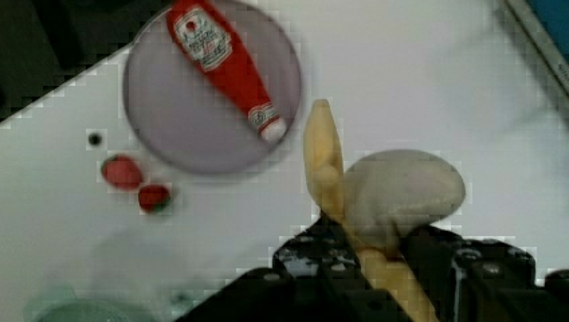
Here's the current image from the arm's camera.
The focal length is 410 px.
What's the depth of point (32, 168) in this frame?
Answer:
51.1 cm
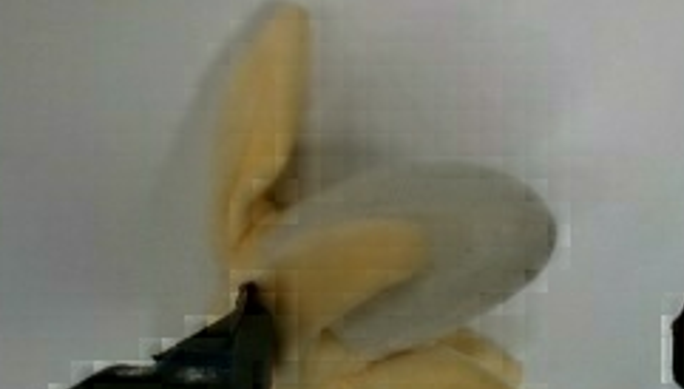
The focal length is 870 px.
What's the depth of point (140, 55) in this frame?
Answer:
18.9 cm
